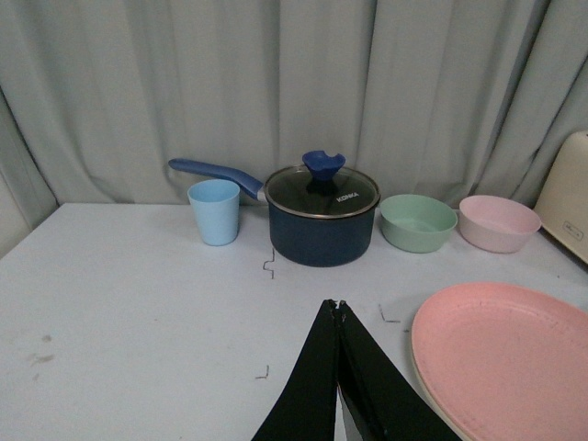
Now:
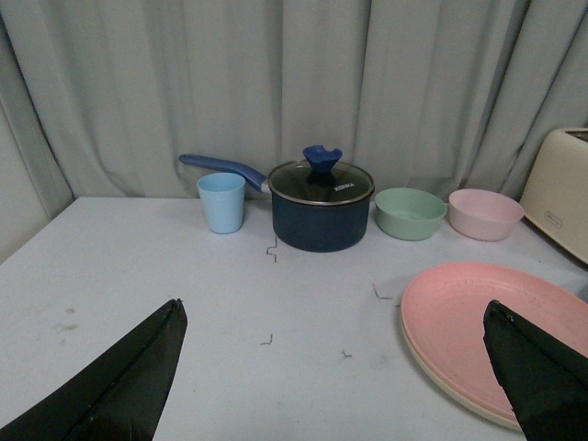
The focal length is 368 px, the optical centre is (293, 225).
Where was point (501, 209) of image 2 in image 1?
[515, 218]
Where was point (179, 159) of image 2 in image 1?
[169, 164]
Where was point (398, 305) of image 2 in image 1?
[407, 330]
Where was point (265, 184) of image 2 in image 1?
[261, 192]
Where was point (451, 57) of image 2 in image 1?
[465, 54]
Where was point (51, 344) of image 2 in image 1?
[23, 378]
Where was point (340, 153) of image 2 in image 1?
[343, 160]
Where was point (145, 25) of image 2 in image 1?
[127, 18]
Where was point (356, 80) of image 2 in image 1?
[360, 79]
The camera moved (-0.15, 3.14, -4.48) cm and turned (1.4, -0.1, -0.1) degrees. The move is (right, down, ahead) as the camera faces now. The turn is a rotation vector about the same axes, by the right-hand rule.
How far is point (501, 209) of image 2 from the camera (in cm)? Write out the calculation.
In image 1: (515, 218)
Lens distortion: small
Corrected for the turn = (515, 218) rotated by (-1.4, 0.1, 0.1) degrees = (516, 227)
Shift in y = 227 − 209 = 18 px
Pixels from centre = 227 − 225 = 2 px
Depth = (focal length × move down − pixels from centre × move ahead) / shift = (368 × 3.14 − 2 × (-4.48)) / 18 = (1155.52 − (-8.96)) / 18 = 1164.48 / 18 = 64.7 cm
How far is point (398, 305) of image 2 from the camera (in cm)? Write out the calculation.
In image 1: (407, 330)
Lens distortion: small
Corrected for the turn = (407, 330) rotated by (-1.4, 0.1, 0.1) degrees = (408, 340)
Shift in y = 340 − 305 = 35 px
Pixels from centre = 340 − 225 = 115 px
Depth = (focal length × move down − pixels from centre × move ahead) / shift = (368 × 3.14 − 115 × (-4.48)) / 35 = (1155.52 − (-515.2)) / 35 = 1670.72 / 35 = 47.7 cm
